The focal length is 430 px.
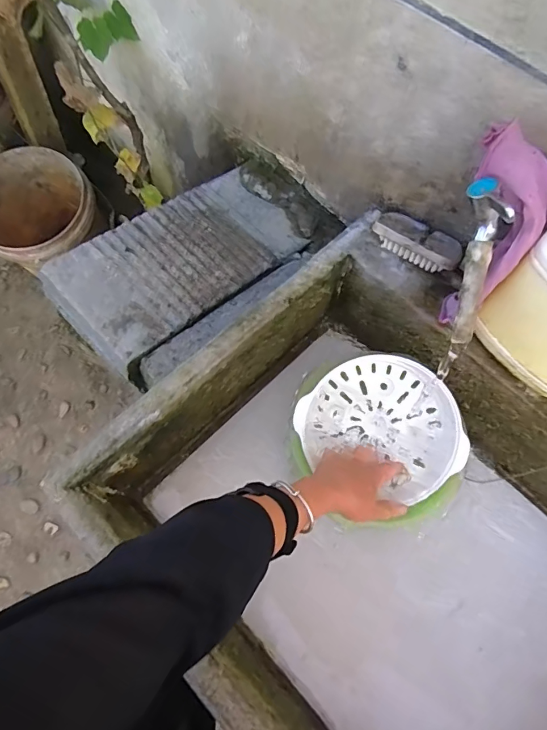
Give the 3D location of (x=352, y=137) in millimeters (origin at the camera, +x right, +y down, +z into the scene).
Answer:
(110, -317, 603)

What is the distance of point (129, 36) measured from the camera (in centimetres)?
86.3

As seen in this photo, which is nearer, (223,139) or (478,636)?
(478,636)

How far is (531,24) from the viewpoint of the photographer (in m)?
0.36

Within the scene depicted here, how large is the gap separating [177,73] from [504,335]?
0.76m

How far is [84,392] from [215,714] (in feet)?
3.59

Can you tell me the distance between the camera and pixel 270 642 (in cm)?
56.6

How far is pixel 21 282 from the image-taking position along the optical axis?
155.2cm

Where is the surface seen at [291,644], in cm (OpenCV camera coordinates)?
(2.4, 36.5, 56.7)

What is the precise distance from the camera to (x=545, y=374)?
481 millimetres

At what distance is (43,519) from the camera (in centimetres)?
121.2

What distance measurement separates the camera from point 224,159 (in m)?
0.92

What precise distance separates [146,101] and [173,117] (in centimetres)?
11.3

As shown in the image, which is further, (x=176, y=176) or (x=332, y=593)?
(x=176, y=176)

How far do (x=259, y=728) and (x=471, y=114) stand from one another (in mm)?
636

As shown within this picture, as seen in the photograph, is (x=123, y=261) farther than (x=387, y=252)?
Yes

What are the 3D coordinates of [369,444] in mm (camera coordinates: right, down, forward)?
(133, 111, 602)

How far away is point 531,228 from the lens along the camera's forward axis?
40.0 centimetres

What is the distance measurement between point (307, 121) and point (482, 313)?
0.38 metres

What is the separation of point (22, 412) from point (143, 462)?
3.163ft

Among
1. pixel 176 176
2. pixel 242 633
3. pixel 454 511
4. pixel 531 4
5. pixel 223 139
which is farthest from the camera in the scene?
pixel 176 176

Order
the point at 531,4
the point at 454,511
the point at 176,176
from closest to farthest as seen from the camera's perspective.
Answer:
1. the point at 531,4
2. the point at 454,511
3. the point at 176,176

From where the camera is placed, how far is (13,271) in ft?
5.18
